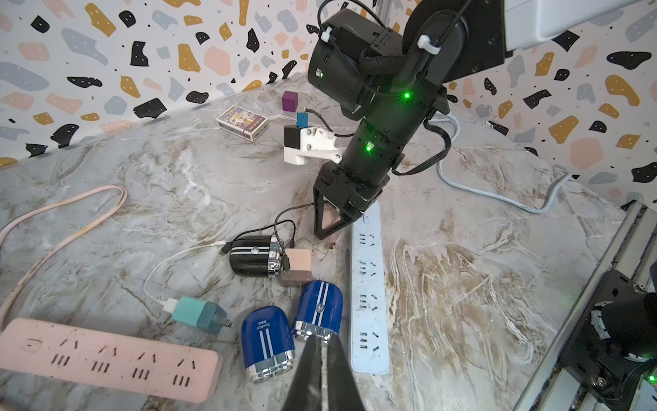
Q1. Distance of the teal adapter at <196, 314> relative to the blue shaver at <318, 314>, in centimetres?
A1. 13.7 centimeters.

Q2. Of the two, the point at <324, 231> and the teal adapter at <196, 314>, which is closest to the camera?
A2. The teal adapter at <196, 314>.

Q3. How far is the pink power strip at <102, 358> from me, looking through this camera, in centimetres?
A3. 23.3 centimeters.

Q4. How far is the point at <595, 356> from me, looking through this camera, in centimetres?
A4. 29.8 centimeters.

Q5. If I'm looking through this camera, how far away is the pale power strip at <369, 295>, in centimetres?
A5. 30.0 centimeters.

